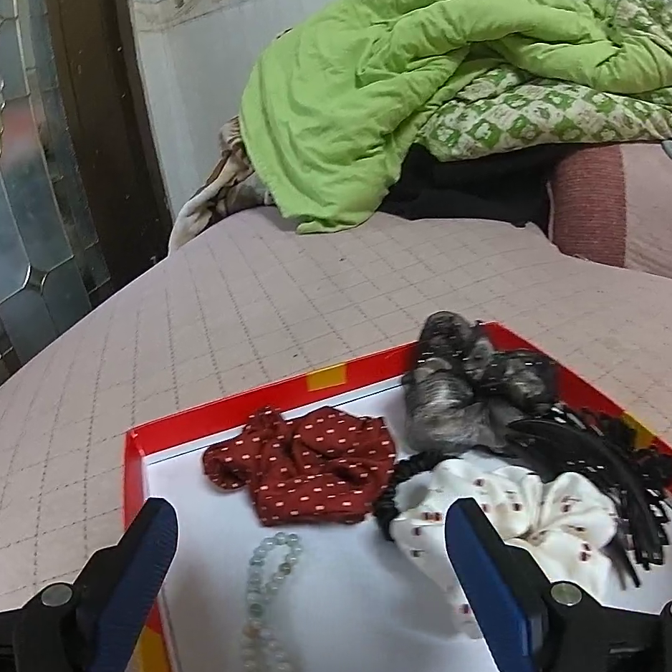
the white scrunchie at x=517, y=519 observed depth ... 15.7 cm.
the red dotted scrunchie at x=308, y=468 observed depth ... 20.7 cm.
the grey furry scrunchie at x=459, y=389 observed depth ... 22.4 cm.
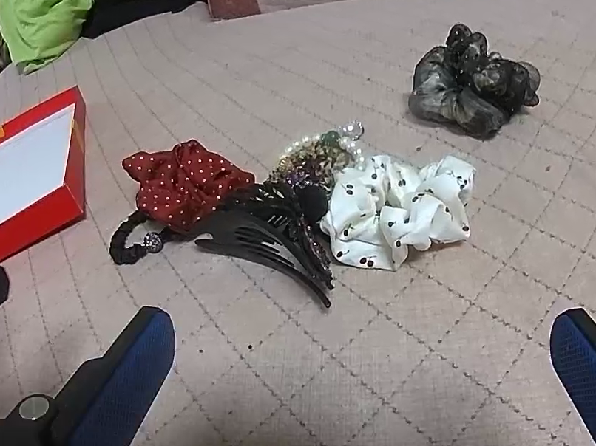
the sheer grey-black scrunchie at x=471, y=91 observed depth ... 32.5 cm.
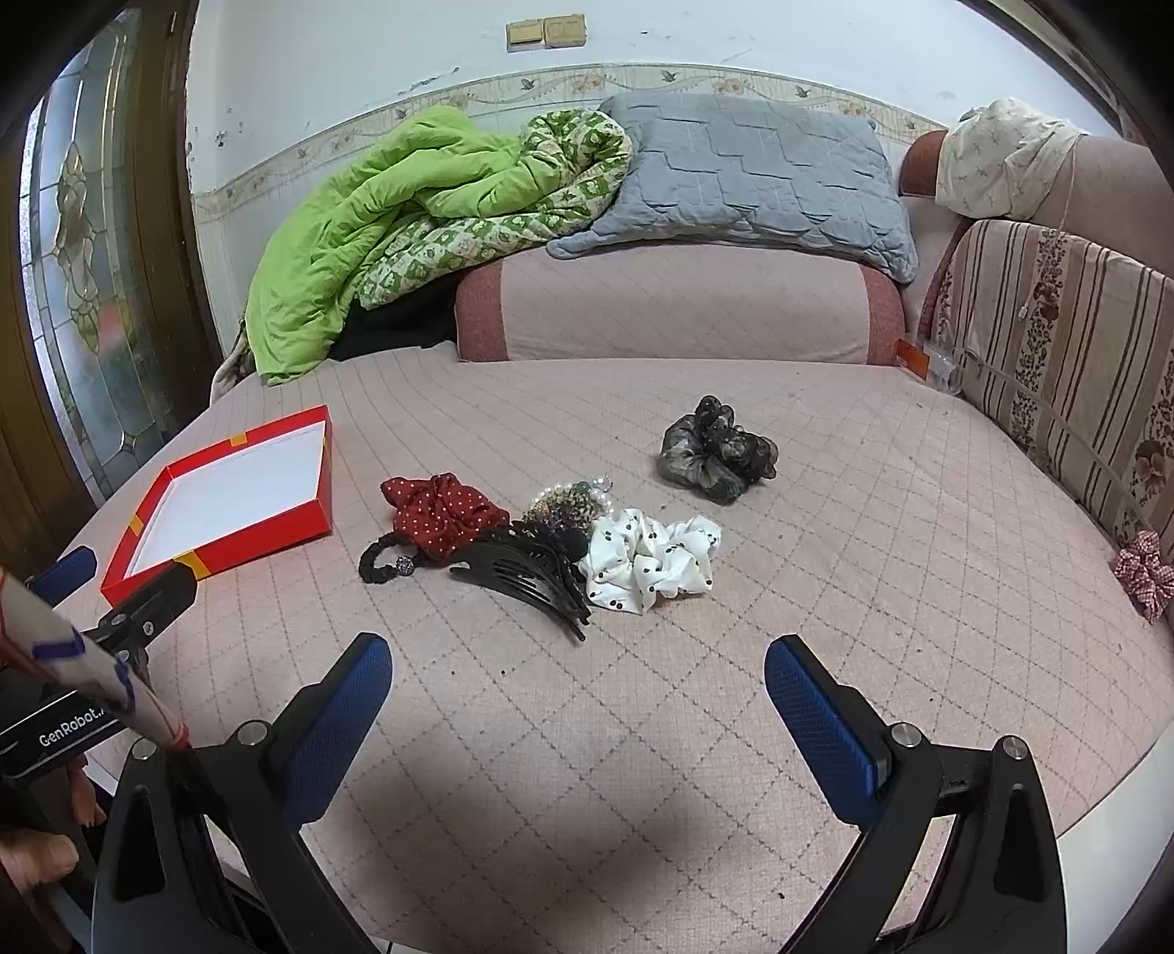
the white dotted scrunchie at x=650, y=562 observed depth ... 24.8 cm.
